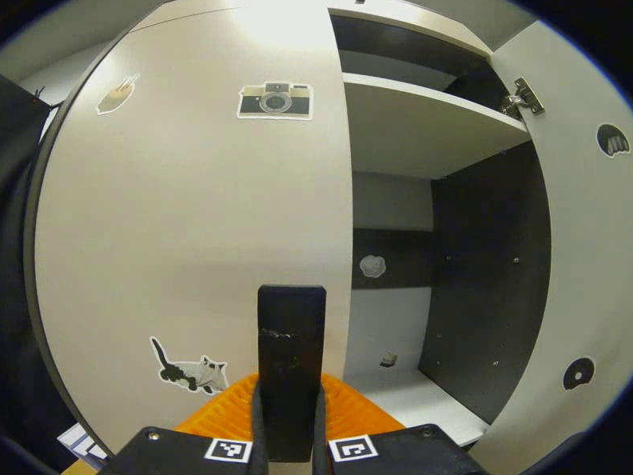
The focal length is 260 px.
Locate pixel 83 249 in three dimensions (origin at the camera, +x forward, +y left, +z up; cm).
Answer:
(13.1, 17.1, -0.7)

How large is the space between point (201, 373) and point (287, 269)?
10.2cm

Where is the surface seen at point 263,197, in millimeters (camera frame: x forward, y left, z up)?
(152, 32, 28)

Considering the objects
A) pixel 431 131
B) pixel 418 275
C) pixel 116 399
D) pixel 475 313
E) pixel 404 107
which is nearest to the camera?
pixel 116 399

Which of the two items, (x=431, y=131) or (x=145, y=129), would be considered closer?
(x=145, y=129)

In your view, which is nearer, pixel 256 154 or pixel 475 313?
pixel 256 154

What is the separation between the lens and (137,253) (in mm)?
138

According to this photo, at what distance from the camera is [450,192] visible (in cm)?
43.3

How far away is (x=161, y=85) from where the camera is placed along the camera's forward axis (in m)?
0.148

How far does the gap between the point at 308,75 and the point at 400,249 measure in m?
0.411

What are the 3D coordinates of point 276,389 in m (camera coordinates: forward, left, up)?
(0.104, 0.018, -0.085)

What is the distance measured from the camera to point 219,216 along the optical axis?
0.485 ft

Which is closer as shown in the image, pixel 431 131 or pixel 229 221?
pixel 229 221

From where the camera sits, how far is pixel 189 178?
0.147 m

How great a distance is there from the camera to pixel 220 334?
0.143 metres

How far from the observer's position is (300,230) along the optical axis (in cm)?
15.3

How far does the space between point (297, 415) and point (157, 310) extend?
0.376 feet

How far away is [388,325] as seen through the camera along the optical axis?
486 millimetres

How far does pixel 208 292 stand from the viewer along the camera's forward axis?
0.144 m

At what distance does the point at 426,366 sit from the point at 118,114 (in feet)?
2.203

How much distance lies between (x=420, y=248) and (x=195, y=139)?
47.1cm

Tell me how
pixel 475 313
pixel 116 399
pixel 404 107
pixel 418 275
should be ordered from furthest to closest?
1. pixel 418 275
2. pixel 475 313
3. pixel 404 107
4. pixel 116 399

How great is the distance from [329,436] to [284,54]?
0.280 m
